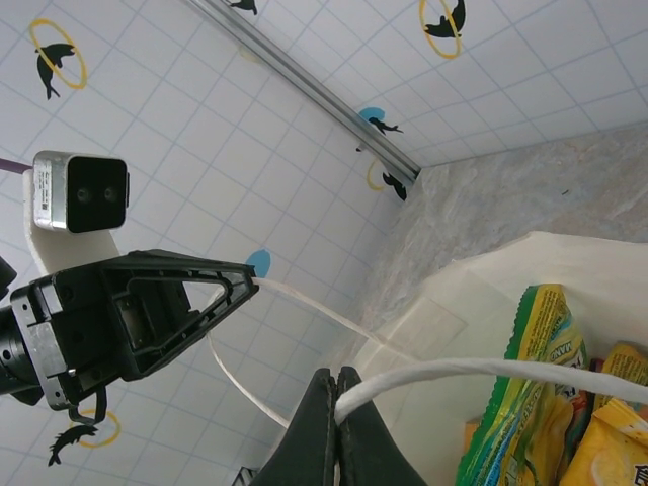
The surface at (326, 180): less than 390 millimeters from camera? nope
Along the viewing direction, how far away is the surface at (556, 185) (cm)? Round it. 54 centimeters
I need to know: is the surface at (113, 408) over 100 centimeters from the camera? nope
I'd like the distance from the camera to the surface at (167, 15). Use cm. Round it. 71 centimeters
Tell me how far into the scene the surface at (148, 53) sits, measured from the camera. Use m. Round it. 0.70 meters
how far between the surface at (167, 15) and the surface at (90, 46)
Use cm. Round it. 14 centimeters
